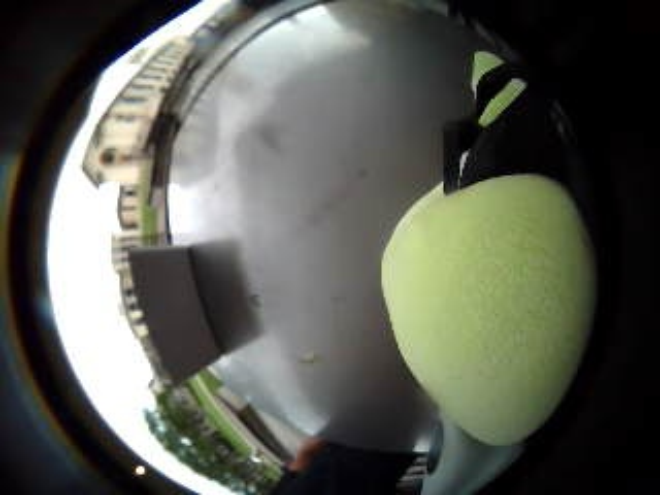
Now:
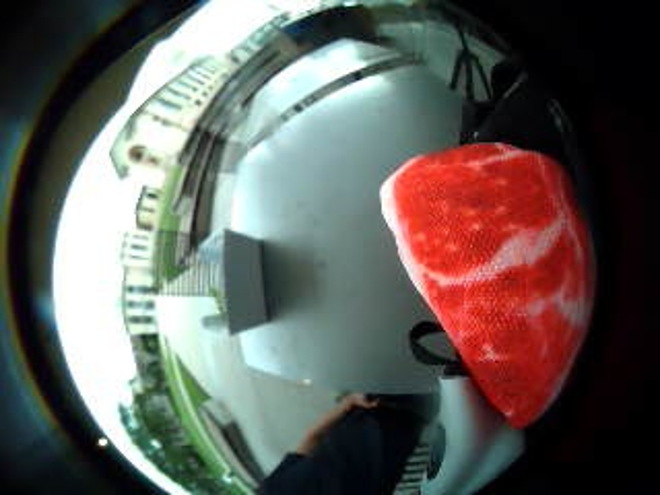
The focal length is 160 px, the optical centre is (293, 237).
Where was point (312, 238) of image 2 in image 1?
[253, 258]
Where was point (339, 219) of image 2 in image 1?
[293, 223]
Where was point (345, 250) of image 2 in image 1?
[311, 293]
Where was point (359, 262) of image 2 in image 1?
[341, 324]
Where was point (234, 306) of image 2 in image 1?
[180, 350]
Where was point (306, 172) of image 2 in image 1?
[237, 132]
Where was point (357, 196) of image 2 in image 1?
[330, 165]
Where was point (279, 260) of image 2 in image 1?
[221, 286]
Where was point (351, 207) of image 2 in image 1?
[317, 193]
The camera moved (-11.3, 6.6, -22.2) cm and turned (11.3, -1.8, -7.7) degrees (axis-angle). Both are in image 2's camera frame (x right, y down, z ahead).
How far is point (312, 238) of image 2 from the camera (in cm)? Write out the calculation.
Same point in image 1: (253, 258)
Lens distortion: small
Corrected for the turn = (253, 258) rotated by (-11.3, 1.8, 7.7) degrees = (252, 285)
Parallax in x = 252 - 312 = -60 px
Pixels from centre = 252 - 293 = -41 px
Depth = (focal length · move right - pixels from centre · move ahead) / parallax = (160 · (-11.3) - (-41) · (-22.2)) / (-60) = (-1808 - 910.2) / (-60) = -2718.2 / (-60) = 45.3 cm
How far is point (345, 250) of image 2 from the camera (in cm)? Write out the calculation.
Same point in image 1: (311, 293)
Lens distortion: small
Corrected for the turn = (311, 293) rotated by (-11.3, 1.8, 7.7) degrees = (307, 334)
Parallax in y = 334 - 250 = 84 px
Pixels from centre = 334 - 237 = 97 px
Depth = (focal length · move down - pixels from centre · move ahead) / parallax = (160 · 6.6 - 97 · (-22.2)) / 84 = (1056 - (-2153.4)) / 84 = 3209.4 / 84 = 38.2 cm
